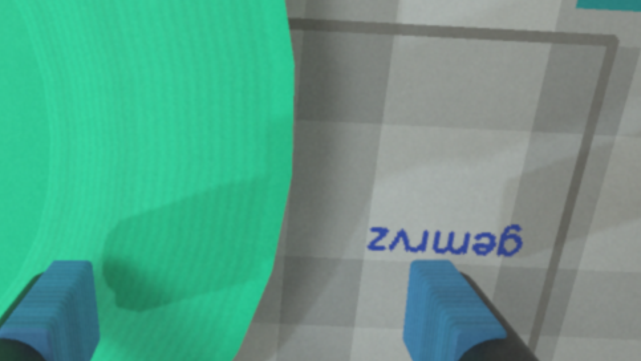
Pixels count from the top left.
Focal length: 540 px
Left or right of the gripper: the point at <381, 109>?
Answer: Right.
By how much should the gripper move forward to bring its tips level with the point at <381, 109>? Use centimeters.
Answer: About 1.8 centimeters.
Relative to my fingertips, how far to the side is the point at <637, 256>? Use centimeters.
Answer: Right: 9.2 centimeters.
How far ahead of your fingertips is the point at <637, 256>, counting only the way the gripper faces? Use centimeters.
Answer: About 1.9 centimeters.
